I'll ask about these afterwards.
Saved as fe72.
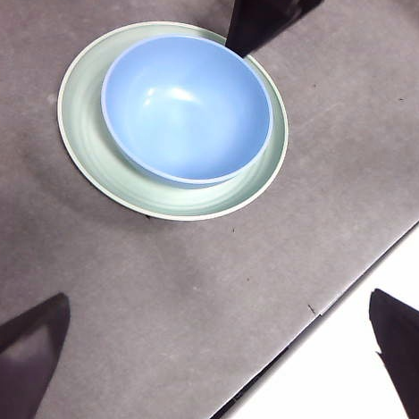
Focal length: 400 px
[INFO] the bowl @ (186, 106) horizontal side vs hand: Left
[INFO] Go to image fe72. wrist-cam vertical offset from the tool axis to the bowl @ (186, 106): Up: 1.0 inches
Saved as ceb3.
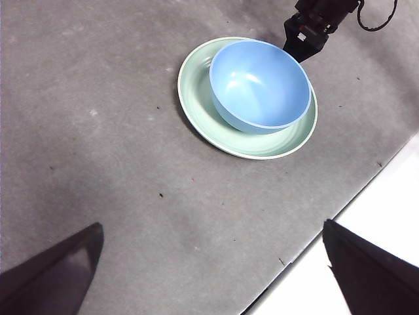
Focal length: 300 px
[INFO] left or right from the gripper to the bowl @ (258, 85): Right
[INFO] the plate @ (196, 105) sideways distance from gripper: Left: 1.0 inches
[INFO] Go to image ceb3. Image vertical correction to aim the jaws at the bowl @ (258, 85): Up
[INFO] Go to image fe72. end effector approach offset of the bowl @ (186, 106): 11.2 inches
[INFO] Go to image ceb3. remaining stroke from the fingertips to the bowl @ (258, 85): 13.6 inches
